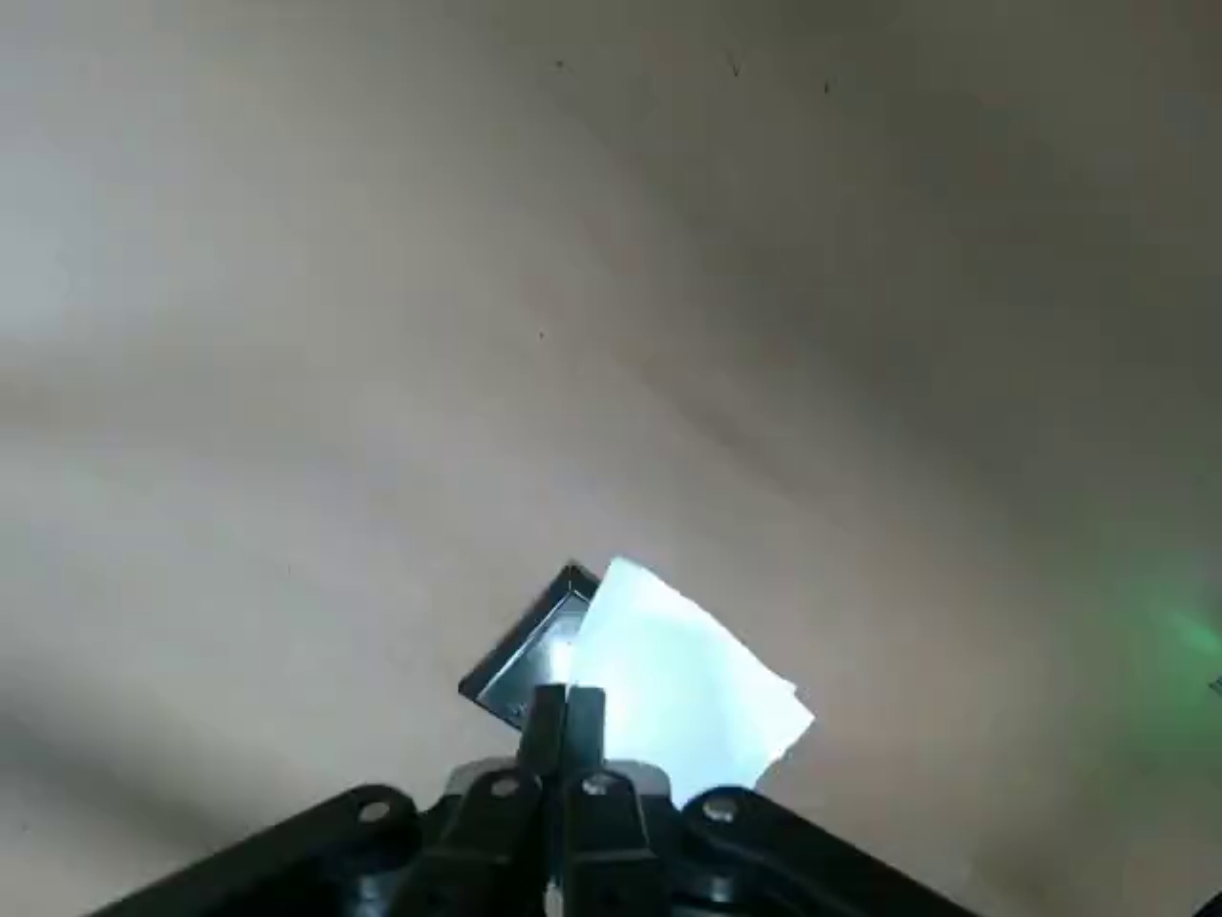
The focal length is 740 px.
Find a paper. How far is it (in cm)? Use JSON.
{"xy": [697, 707], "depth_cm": 21.5}
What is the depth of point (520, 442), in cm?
49.3
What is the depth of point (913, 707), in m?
0.588
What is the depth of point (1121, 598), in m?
0.567
